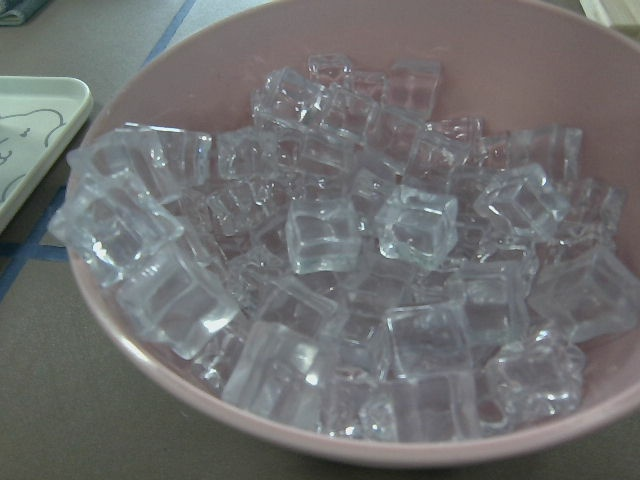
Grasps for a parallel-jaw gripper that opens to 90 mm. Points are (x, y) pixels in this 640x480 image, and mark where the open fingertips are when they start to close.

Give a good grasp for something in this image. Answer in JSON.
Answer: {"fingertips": [[394, 268], [440, 404]]}

